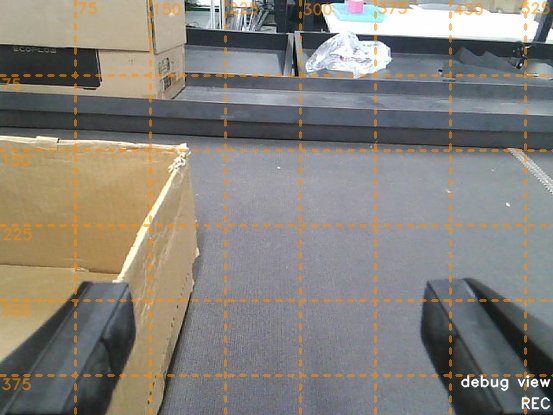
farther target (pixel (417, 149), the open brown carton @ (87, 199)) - pixel (417, 149)
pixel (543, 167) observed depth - 84 cm
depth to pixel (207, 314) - 50 cm
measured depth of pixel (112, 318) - 9 cm
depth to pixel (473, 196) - 75 cm
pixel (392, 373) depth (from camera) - 44 cm
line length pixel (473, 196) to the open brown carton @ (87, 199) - 62 cm
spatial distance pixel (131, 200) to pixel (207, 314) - 16 cm
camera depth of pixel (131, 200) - 47 cm
